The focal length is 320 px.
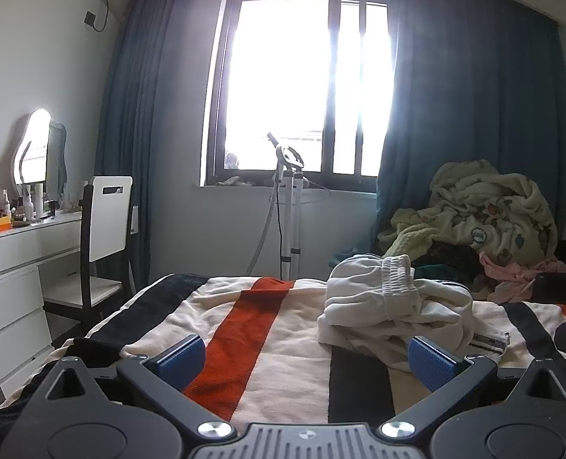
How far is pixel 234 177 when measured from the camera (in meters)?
1.951

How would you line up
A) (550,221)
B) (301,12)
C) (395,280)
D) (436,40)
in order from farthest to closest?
(301,12), (436,40), (550,221), (395,280)

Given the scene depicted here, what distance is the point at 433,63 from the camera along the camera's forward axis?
1.563 meters

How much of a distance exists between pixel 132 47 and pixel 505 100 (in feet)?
8.037

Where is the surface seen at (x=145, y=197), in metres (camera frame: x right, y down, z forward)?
(-0.864, -0.216, 1.853)

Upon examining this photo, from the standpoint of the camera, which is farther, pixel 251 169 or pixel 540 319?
pixel 251 169

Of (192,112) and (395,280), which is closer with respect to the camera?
(395,280)

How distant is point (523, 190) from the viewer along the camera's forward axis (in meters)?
1.182

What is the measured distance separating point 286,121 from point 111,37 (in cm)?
141.3

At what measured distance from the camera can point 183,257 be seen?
1934 mm

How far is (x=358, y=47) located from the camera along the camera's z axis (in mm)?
1803

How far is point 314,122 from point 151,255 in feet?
4.398

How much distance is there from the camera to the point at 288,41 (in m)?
1.858

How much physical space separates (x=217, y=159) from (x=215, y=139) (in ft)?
0.448

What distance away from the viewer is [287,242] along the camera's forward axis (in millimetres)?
1688

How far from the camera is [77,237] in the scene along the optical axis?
127.2cm

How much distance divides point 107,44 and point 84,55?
0.780ft

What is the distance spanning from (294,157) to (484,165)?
1.073 meters

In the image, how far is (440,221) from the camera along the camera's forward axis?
1.460m

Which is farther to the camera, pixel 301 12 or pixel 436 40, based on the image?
pixel 301 12

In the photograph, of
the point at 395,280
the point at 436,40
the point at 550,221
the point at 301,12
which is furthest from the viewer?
the point at 301,12

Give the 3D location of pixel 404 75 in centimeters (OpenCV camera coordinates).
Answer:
(67.7, -92.1, 159.1)

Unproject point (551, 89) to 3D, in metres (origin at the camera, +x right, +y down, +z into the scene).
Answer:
(1.779, -1.045, 1.410)
